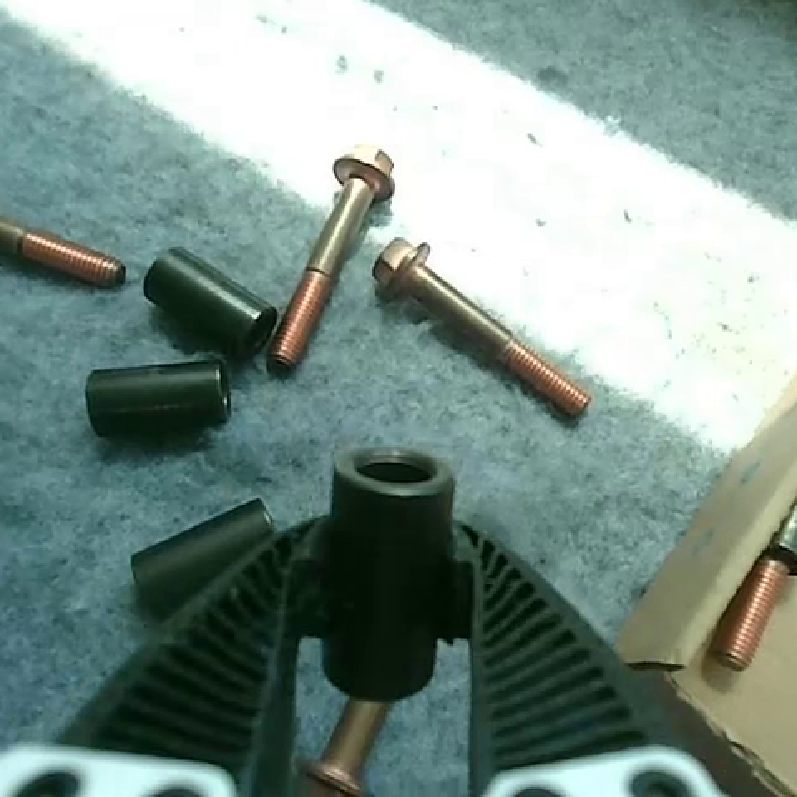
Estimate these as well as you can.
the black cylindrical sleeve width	0.020 m
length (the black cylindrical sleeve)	0.041 m
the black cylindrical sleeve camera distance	0.112 m
